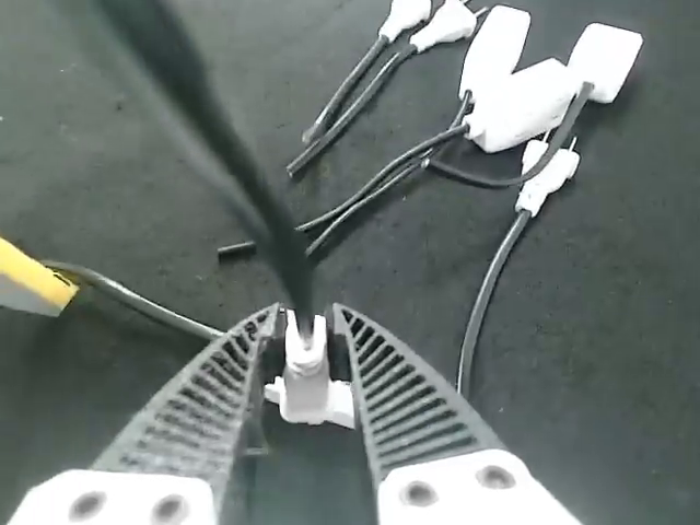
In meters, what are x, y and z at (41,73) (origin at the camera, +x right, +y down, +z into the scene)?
(-0.175, -0.105, 0.288)

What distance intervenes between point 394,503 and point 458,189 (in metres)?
0.18

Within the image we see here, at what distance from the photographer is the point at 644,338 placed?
0.601ft

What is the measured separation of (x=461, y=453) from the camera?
0.08 meters

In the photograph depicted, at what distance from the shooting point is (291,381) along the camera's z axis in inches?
4.80

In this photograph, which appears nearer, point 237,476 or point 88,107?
point 237,476

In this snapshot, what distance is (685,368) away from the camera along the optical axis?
0.577ft

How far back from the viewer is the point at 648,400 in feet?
0.56

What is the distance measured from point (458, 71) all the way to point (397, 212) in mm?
114

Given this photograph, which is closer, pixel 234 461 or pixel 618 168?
pixel 234 461

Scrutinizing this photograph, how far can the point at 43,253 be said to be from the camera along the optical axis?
21.0 cm

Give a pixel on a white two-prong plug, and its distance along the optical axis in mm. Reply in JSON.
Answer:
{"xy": [303, 348], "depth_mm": 118}

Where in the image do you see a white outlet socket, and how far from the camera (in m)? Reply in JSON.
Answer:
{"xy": [318, 404], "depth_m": 0.129}

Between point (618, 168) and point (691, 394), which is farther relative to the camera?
point (618, 168)

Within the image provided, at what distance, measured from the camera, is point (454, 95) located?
271 mm

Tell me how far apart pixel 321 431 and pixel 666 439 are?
11.3cm

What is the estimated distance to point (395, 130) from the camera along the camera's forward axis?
254 mm

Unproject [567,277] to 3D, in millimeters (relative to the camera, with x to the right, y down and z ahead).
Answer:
(89, 9, 200)

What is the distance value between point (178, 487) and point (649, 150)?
10.09 inches
